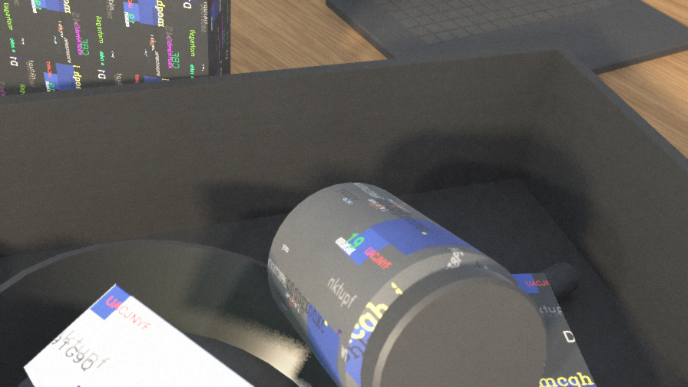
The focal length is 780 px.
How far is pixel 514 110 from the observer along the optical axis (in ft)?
1.91

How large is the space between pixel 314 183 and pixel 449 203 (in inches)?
4.33

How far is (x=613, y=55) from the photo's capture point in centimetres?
79.1

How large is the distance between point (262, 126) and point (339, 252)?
0.20 metres

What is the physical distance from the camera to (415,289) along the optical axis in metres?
0.29

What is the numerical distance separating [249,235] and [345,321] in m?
0.25

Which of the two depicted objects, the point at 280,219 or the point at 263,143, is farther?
the point at 280,219

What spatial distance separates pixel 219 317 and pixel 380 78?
7.72 inches

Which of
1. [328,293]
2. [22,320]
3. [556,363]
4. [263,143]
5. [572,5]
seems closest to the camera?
[328,293]

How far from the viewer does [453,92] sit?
0.55 metres

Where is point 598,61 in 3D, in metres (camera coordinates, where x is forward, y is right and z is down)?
(0.780, 0.256, -0.133)

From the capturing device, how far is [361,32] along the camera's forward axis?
794 mm

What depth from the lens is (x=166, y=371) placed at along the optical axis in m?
0.29

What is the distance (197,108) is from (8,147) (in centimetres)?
11.4

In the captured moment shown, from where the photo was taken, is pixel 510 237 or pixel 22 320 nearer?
pixel 22 320

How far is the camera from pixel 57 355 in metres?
0.29

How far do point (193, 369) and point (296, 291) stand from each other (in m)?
0.08

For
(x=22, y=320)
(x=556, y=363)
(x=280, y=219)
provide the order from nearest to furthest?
(x=22, y=320) < (x=556, y=363) < (x=280, y=219)

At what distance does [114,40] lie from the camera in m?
0.49

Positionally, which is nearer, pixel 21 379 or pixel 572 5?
pixel 21 379

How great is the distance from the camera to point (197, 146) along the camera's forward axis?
506 millimetres

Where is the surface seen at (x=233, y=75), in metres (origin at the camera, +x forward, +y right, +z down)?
(0.490, -0.070, -0.074)

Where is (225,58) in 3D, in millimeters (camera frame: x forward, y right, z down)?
(539, -82, -94)
